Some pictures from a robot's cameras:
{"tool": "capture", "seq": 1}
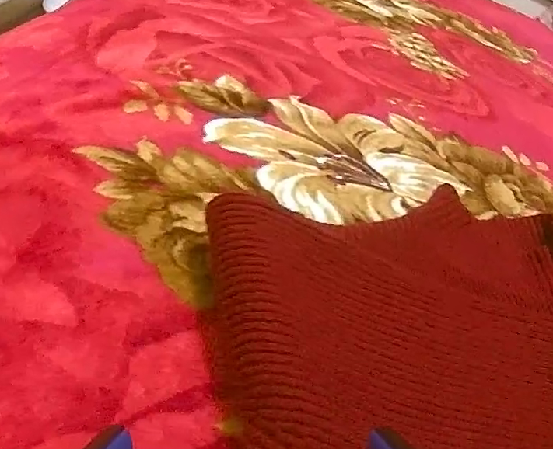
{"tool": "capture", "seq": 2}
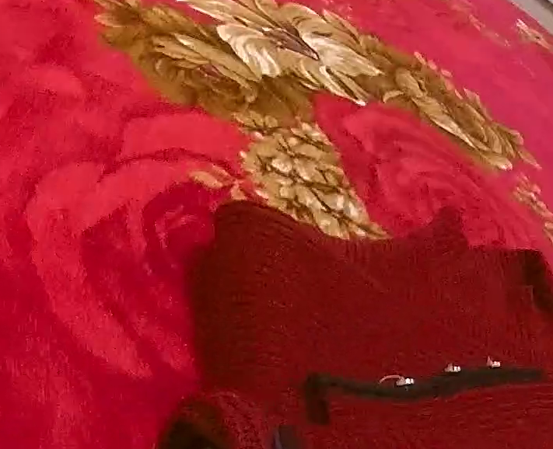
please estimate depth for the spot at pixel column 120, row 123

~35.2 centimetres

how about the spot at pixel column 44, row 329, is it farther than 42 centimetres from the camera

no

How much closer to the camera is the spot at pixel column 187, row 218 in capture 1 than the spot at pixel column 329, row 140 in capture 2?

9.9 centimetres

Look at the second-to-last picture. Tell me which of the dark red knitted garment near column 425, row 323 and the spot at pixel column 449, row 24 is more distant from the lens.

the spot at pixel column 449, row 24

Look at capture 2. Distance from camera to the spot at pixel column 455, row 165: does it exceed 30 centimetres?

yes

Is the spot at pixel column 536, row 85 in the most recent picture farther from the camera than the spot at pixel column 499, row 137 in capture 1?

yes

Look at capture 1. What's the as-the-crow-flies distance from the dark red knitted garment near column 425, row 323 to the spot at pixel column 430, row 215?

~9.8 centimetres

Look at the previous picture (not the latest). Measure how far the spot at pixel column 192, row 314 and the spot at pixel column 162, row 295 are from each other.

~2.0 centimetres

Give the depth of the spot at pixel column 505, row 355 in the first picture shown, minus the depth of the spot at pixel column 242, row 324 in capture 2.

4.1 centimetres

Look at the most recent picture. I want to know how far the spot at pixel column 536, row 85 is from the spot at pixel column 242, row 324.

~91.1 centimetres

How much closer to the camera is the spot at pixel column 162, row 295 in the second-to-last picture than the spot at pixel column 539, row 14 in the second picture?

162.1 centimetres

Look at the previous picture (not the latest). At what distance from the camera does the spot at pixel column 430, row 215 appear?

~38.6 centimetres

